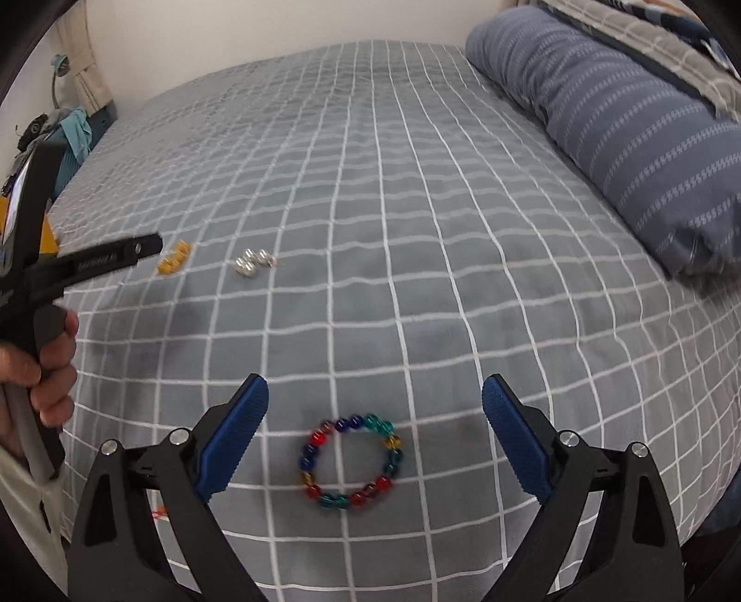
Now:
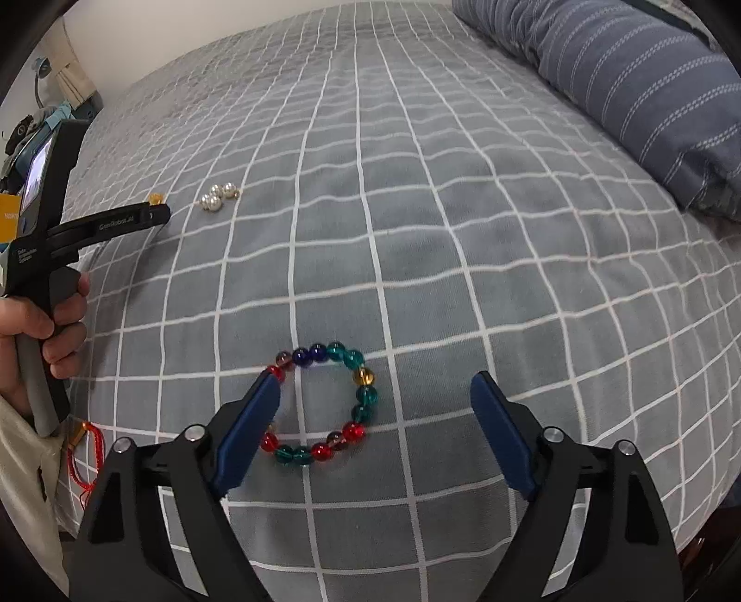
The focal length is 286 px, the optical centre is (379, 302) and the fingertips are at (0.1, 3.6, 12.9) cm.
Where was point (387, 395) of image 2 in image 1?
[411, 456]
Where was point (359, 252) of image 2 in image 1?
[389, 338]
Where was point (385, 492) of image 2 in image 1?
[407, 527]
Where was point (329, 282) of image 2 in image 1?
[364, 363]
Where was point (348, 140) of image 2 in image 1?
[374, 215]
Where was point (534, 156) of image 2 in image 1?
[539, 241]
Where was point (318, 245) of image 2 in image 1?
[354, 328]
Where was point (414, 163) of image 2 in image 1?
[435, 248]
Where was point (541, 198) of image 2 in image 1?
[542, 285]
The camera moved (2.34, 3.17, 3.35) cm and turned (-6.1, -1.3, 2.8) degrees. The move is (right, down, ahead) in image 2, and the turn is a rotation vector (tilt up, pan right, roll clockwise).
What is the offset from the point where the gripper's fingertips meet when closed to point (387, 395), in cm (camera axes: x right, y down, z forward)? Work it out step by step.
In image 1: (411, 456)
Lens distortion: too large to triangulate
Depth ≈ 13.2 cm
Right of the camera ≈ 0.4 cm
Down from the camera ≈ 4.5 cm
Offset = (right, down, depth) − fingertips = (0.4, 4.5, 13.2) − (0.1, 3.6, 12.9) = (0.3, 0.9, 0.3) cm
Between the fingers? yes
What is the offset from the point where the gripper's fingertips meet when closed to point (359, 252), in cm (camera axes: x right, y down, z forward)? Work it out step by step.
In image 1: (389, 338)
Lens distortion: small
Without the rotation = (389, 338) rotated by (6.1, 1.3, -2.8) degrees = (396, 307)
Shift in y = 307 − 252 = 55 px
Pixels from centre = 307 − 302 = 5 px
Depth = (focal length × move down − pixels from centre × move ahead) ÷ shift = (286 × 3.17 − 5 × 3.35) ÷ 55 = (906.62 − 16.75) ÷ 55 = 889.87 ÷ 55 = 16.2 cm
Right of the camera = (x − centre x) × depth ÷ focal length = (359 − 379) × 16.2 ÷ 286 = -1.1 cm
Down from the camera = (y − centre y) × depth ÷ focal length = (252 − 302) × 16.2 ÷ 286 = -2.8 cm
Offset = (right, down, depth) − fingertips = (-1.1, -2.8, 16.2) − (0.1, 3.6, 12.9) = (-1.2, -6.4, 3.3) cm
Between the fingers? no
